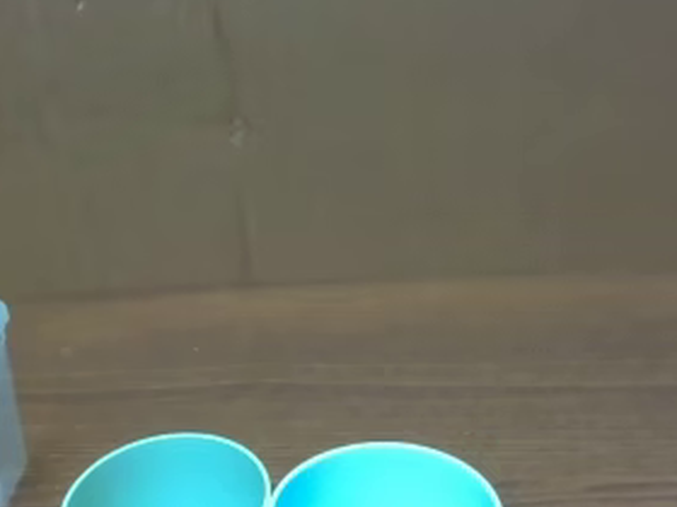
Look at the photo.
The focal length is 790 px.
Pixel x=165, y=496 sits 30.3 cm from the camera.
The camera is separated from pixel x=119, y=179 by 60.2 cm.
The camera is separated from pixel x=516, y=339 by 53.5 cm.
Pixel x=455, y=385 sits 48.7 cm from the camera.
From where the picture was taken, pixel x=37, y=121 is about 58.5 cm away.
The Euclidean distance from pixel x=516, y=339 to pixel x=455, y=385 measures 7.0 cm.
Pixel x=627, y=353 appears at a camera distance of 51.1 cm.
